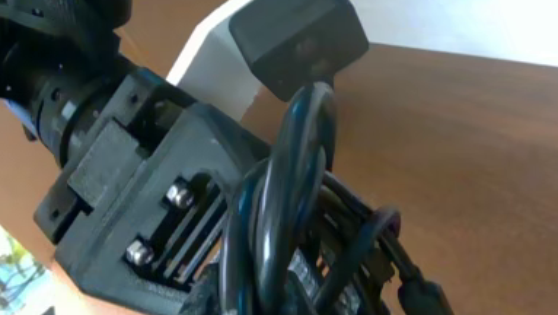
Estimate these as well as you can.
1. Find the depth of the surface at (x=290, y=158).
0.086 m
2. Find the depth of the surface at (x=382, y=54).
0.961 m
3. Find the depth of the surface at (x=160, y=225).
0.138 m
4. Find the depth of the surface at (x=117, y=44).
0.208 m
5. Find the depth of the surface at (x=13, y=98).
0.205 m
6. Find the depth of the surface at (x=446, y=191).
0.599 m
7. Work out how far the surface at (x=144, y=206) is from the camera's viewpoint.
0.137 m
